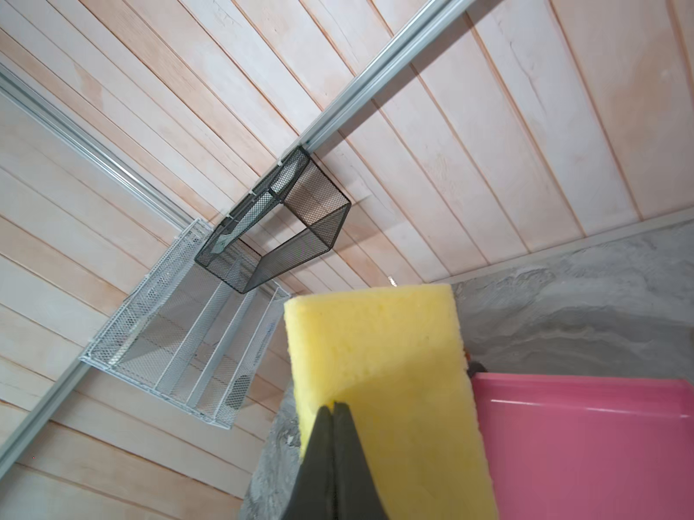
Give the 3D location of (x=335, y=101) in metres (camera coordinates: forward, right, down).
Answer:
(0.410, -0.018, -0.210)

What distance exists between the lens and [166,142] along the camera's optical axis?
2.050 ft

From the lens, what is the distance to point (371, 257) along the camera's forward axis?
68.9 centimetres

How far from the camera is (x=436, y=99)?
1.366 ft

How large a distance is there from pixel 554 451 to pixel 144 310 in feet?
2.21

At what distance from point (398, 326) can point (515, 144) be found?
42.4 cm

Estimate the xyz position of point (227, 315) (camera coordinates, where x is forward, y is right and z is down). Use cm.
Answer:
(73.4, -30.9, 13.2)

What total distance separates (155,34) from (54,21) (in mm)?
218

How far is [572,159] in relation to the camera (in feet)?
1.35

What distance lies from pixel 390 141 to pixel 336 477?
481mm

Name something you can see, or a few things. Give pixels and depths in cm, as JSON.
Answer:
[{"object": "pulled-out pink drawer", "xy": [612, 451], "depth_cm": 21.9}, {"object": "yellow sponge", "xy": [378, 350], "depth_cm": 10.2}]

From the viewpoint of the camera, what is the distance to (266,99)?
1.620ft

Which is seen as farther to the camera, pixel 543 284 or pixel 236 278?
pixel 236 278

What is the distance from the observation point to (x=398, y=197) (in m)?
0.55

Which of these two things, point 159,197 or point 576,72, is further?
point 159,197

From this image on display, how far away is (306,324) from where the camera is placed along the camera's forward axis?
98 millimetres

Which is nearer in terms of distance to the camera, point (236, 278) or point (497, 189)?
point (497, 189)

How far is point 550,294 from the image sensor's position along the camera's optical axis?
1.465 feet
